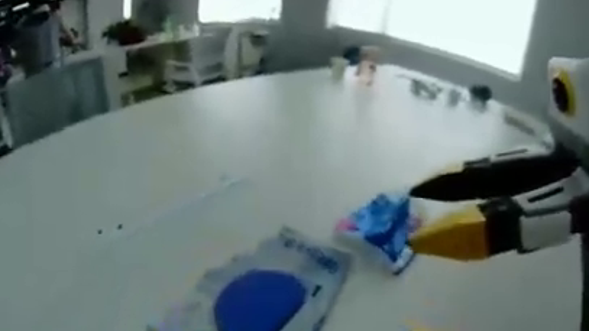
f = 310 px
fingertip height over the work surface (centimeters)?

around 16.1 cm

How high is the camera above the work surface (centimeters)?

around 27.5 cm

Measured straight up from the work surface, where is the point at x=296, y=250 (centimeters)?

around 1.6 cm

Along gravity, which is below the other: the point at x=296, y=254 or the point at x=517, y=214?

the point at x=296, y=254

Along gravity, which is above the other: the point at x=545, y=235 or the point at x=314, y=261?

the point at x=545, y=235

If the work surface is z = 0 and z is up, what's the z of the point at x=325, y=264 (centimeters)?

around 1.6 cm

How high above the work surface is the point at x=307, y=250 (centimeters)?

around 1.9 cm

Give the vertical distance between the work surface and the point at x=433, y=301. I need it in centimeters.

around 0.0 cm

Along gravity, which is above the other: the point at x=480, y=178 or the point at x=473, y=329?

the point at x=480, y=178

